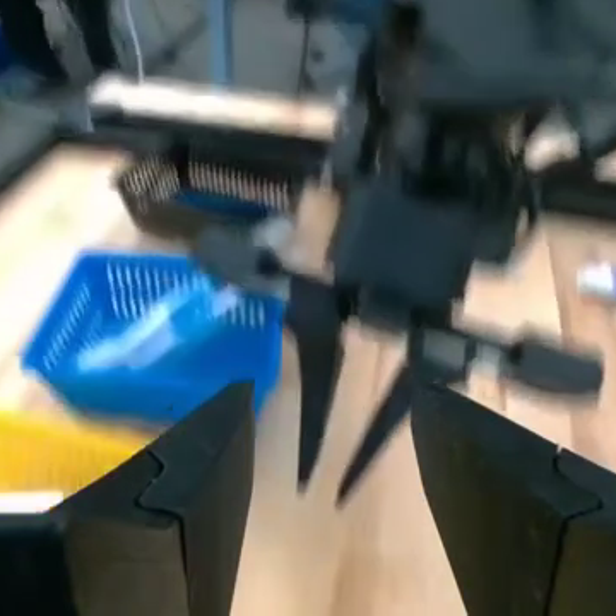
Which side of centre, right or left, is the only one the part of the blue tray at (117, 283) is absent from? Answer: right
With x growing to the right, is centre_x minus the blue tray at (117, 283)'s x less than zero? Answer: no
